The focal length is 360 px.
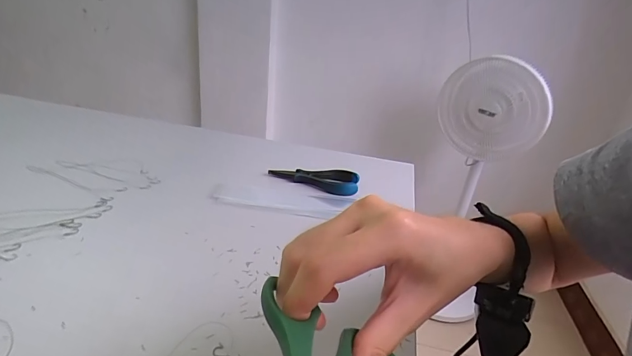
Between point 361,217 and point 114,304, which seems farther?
point 114,304

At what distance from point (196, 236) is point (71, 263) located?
0.340ft

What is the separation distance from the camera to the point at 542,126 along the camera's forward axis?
1005 mm

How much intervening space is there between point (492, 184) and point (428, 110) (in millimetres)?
392

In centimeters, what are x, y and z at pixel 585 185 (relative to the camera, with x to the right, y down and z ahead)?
(19.1, 0.5, 25.5)

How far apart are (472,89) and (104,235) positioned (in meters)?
1.111

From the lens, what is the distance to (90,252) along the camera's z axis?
320 mm

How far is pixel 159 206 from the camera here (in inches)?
15.69

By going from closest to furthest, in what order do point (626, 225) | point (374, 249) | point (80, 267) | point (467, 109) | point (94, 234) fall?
point (374, 249)
point (626, 225)
point (80, 267)
point (94, 234)
point (467, 109)

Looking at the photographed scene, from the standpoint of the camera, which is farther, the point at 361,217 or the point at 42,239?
the point at 42,239

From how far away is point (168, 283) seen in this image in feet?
0.975

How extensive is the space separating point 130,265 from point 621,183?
0.373 m

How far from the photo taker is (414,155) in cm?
116.8

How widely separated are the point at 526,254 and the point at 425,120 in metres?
0.882

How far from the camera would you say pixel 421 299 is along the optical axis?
0.593 ft

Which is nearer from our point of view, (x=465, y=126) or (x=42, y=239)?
(x=42, y=239)

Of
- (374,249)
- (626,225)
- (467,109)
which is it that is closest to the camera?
(374,249)

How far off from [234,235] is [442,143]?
0.978m

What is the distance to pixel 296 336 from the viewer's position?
0.146m

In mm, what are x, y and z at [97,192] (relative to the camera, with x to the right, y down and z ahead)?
(-254, 17, 418)

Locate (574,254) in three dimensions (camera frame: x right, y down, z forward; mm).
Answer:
(221, 65, 308)

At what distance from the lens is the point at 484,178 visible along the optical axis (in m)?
1.216

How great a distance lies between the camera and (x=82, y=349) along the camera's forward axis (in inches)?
9.21
